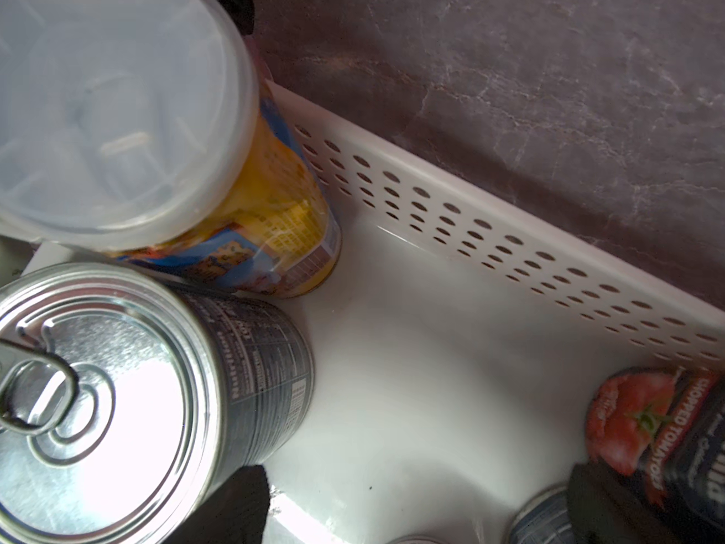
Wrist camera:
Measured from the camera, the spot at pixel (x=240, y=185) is 10.4 centimeters away.
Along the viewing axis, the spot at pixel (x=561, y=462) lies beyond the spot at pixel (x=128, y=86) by 10.1 centimeters.
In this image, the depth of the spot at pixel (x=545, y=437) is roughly 19.7 centimeters.
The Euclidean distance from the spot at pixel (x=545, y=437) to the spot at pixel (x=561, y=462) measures 1.5 centimeters.
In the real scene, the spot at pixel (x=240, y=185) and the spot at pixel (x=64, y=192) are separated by 3.6 centimeters, point to point.
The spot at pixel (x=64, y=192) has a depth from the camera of 9.1 centimeters.
